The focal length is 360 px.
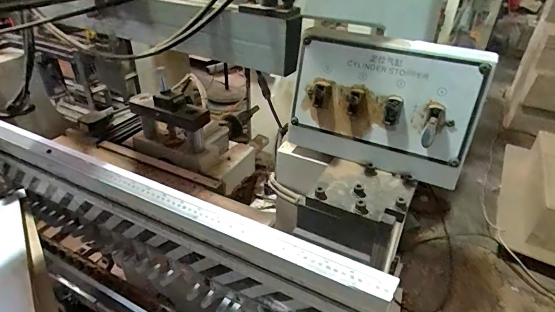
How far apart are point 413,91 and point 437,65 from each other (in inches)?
1.50

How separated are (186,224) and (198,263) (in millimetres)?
89

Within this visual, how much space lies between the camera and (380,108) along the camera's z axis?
0.448m

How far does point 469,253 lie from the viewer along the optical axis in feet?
6.177

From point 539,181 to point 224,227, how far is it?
6.273 ft

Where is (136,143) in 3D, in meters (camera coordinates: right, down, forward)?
(-0.376, -0.034, 0.963)

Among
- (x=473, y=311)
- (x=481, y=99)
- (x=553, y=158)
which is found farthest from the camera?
(x=553, y=158)

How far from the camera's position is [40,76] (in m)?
2.107

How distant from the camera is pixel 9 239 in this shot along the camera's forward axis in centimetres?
82.8

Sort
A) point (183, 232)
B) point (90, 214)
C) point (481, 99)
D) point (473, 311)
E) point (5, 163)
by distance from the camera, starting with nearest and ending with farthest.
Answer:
point (481, 99) → point (183, 232) → point (90, 214) → point (5, 163) → point (473, 311)

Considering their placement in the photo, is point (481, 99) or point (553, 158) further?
point (553, 158)

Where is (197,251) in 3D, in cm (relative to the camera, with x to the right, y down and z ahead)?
(-12.2, 14.4, 54.9)

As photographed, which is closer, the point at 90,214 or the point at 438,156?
the point at 438,156

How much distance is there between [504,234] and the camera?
182.8 cm

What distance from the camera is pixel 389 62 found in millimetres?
431

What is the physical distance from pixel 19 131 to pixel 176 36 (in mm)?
376

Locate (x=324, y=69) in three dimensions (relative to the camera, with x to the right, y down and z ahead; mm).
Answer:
(62, -113, 472)

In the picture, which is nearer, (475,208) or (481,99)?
(481,99)

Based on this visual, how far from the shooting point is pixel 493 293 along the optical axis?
1.715 meters

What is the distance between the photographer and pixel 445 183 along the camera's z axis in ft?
1.473

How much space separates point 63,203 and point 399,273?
5.070ft

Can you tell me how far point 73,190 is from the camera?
643 millimetres

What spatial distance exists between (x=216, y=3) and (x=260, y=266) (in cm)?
37.8
